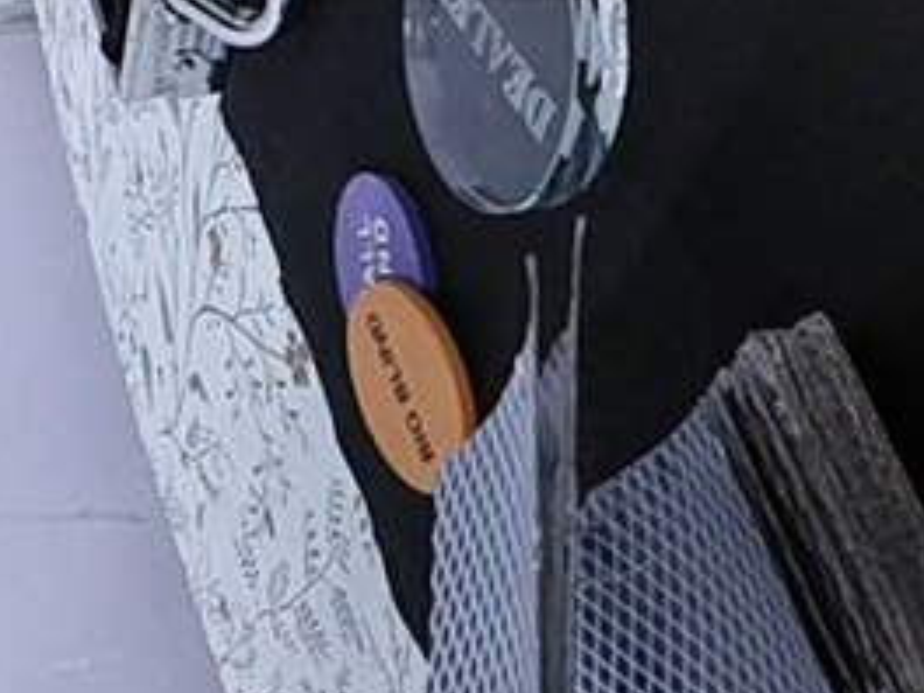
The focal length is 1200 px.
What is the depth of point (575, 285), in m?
0.198
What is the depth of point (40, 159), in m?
0.675
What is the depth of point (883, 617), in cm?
12.9
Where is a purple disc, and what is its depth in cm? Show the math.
Location: (376, 229)
Opposite edges: (368, 172), (387, 279)
Size in pixels = sqrt((387 - 368)^2 + (279 - 172)^2) = 109 px
Real size ≈ 2.4 cm
Depth = focal length * real size / size in pixels = 1200 * 2.4 / 109 = 26.4 cm
